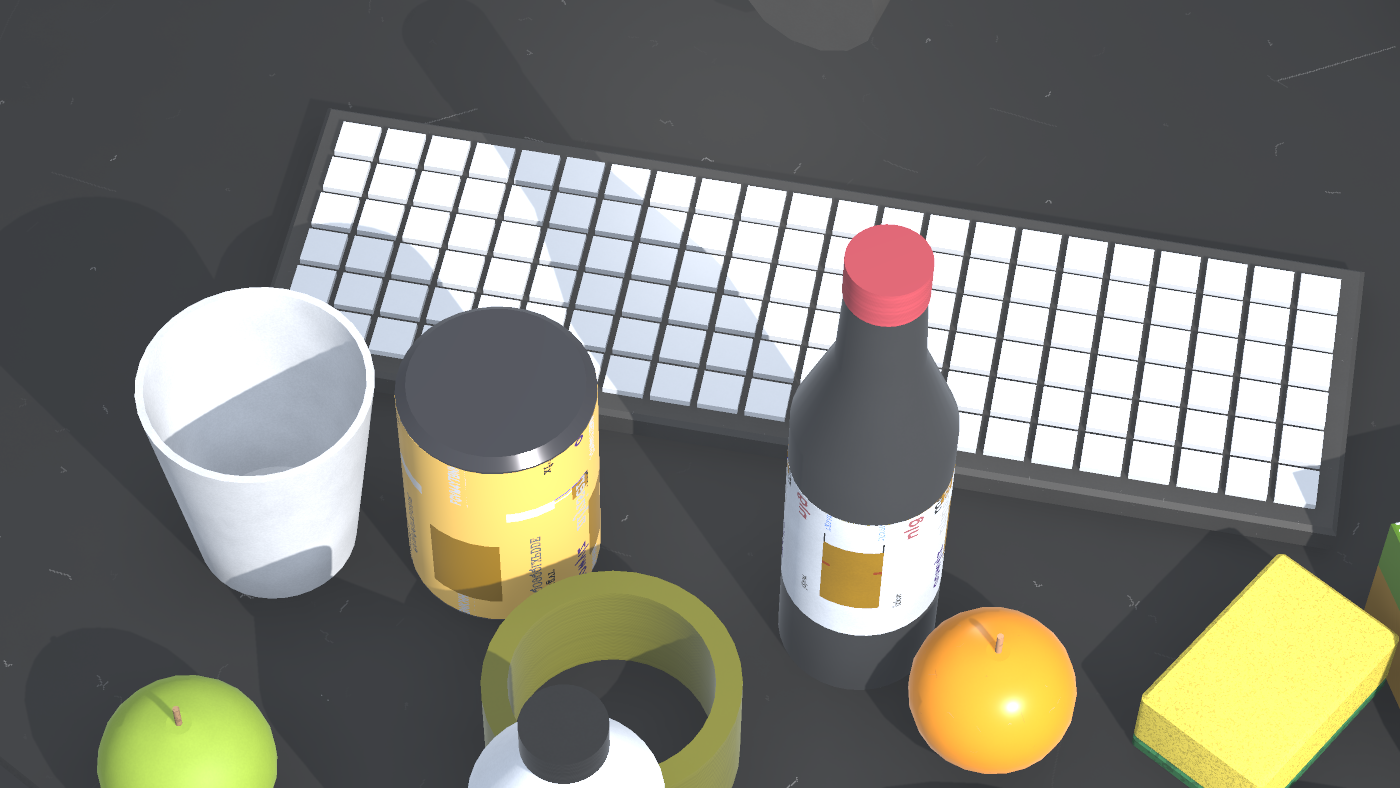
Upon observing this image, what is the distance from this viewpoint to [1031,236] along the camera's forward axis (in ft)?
4.834

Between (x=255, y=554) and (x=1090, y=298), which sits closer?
(x=255, y=554)

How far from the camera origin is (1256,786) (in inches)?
51.61

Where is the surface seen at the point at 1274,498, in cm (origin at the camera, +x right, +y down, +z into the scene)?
(22.3, 4.1, 140.3)

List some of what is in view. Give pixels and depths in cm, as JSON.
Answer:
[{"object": "bottle", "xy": [869, 476], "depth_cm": 125.4}, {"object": "keyboard", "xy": [756, 301], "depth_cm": 145.3}]

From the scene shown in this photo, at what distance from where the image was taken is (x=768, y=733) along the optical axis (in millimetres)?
1359

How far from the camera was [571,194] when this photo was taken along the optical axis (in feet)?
4.877

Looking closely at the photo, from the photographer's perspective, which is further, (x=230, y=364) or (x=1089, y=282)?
(x=1089, y=282)

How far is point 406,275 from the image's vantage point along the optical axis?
57.41 inches

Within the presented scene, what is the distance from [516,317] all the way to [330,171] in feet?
0.619

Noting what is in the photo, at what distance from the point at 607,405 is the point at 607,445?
17 mm

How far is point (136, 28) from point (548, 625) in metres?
0.373

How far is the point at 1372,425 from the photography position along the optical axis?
1443mm

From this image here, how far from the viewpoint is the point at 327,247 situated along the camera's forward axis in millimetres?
1466

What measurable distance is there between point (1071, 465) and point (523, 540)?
0.735ft

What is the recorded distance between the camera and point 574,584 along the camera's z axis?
52.72 inches

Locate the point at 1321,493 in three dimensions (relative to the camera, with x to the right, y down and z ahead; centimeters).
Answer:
(24.2, 3.9, 140.7)
